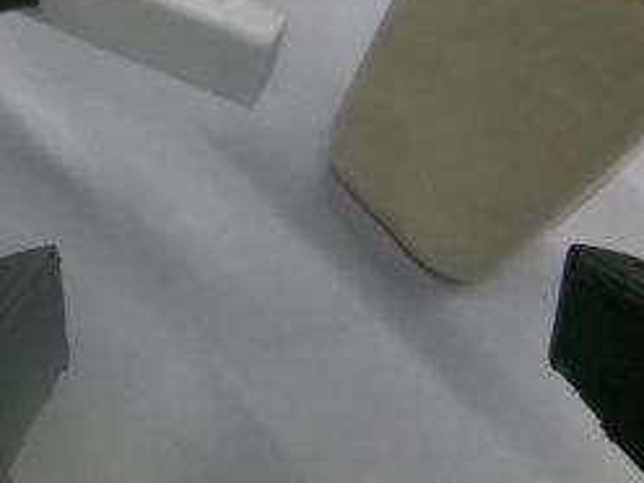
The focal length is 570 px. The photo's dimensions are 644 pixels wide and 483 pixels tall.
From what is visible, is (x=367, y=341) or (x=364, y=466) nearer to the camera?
(x=364, y=466)

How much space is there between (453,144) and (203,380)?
0.10 m

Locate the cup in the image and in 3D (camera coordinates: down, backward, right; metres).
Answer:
(502, 105), at (-0.036, -0.156, 0.047)

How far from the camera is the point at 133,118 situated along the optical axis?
0.655 ft

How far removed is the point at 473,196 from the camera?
173mm

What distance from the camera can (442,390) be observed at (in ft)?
0.58

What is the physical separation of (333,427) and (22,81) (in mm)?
158

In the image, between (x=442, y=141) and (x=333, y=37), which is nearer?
(x=442, y=141)

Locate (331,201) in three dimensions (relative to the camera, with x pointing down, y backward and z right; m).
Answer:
(-0.015, -0.211, 0.003)

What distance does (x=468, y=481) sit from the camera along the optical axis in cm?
16.3

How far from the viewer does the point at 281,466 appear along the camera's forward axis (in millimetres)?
144

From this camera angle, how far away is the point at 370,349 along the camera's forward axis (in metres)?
0.18

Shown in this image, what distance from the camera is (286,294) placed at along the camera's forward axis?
0.18 m

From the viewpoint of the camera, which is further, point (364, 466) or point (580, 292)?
point (364, 466)

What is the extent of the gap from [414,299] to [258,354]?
6.2 cm

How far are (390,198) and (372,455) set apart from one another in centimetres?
8.4

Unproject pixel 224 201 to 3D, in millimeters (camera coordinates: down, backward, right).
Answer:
(-14, -192, -34)

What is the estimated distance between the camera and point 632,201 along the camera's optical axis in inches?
11.43
